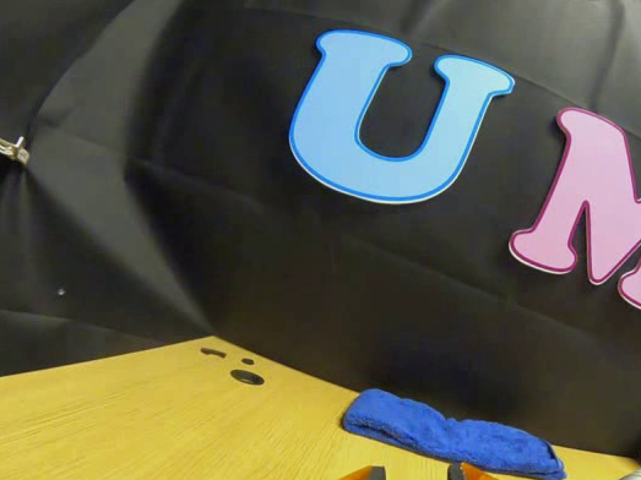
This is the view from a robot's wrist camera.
What distance is the spot at (134, 401) from the camera at? Seen from the camera, the spot at (134, 401) lies at a depth of 0.390 meters.
What distance is the spot at (436, 162) from the camera at? Seen from the camera, the spot at (436, 162) lies at a depth of 0.627 meters.
What distance is the spot at (177, 180) from the camera at? Seen from the camera, the spot at (177, 180) lies at a depth of 0.738 meters.
What distance is the spot at (170, 468) from the camera at? Seen from the camera, the spot at (170, 468) lies at a depth of 0.280 meters.
What distance is the spot at (585, 195) from the camera at? Seen from the camera, the spot at (585, 195) lies at a depth of 0.562 meters.
